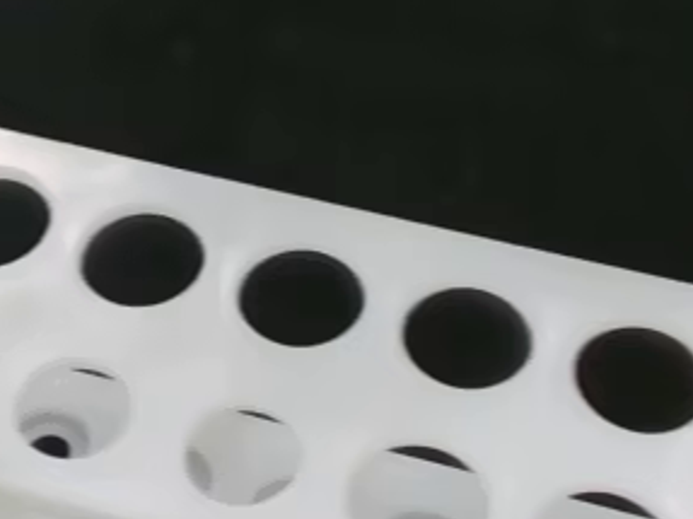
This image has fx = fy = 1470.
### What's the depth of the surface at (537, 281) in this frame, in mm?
250

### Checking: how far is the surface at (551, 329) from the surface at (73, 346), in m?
0.078

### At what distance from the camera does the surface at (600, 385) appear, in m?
0.344

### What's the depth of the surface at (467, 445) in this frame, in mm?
231

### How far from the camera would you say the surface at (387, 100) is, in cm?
39.4

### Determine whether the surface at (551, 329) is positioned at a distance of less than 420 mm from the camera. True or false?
True.

